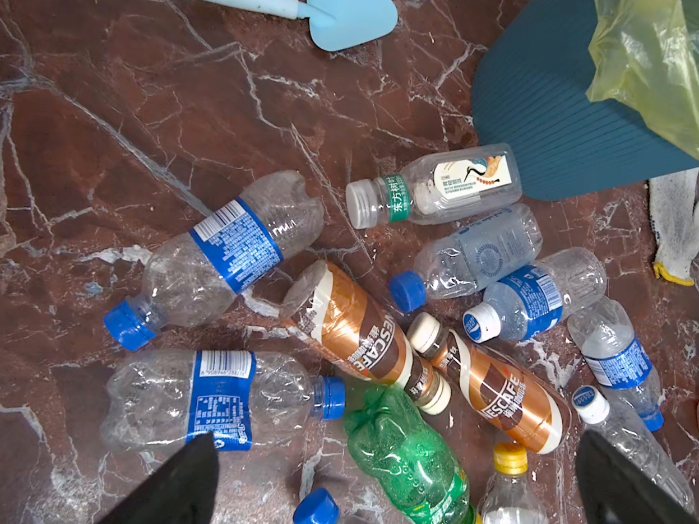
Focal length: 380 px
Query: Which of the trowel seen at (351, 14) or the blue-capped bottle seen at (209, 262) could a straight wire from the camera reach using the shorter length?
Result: the blue-capped bottle
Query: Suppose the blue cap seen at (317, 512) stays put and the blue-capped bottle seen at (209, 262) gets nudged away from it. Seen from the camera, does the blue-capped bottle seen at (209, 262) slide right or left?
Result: left
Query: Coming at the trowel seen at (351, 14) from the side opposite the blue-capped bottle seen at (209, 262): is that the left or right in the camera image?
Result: right
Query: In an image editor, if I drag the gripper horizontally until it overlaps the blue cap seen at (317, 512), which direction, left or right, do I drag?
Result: left
